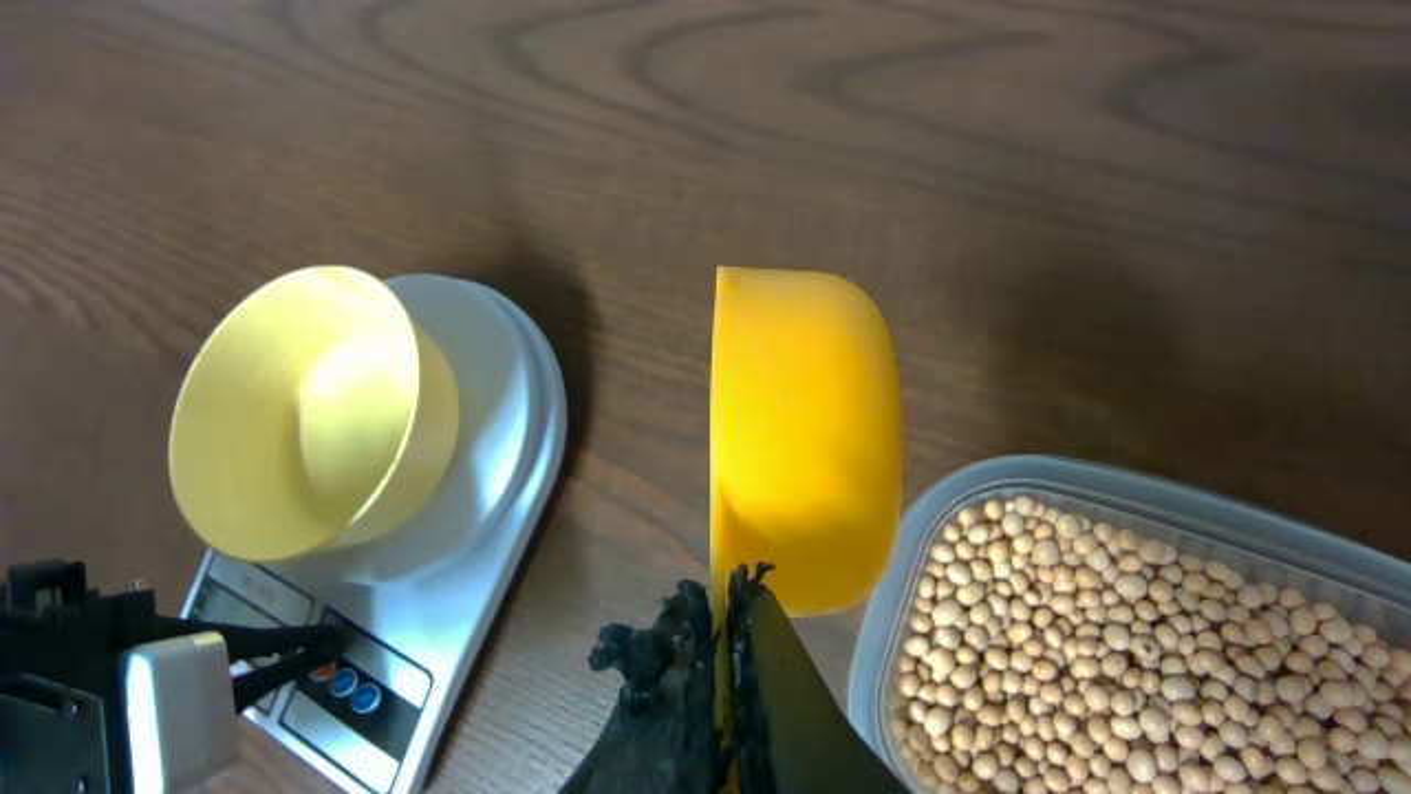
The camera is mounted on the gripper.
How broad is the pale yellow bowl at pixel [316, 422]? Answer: 0.116 m
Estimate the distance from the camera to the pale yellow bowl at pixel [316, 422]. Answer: 0.324 m
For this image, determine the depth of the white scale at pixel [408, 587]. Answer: 0.307 m
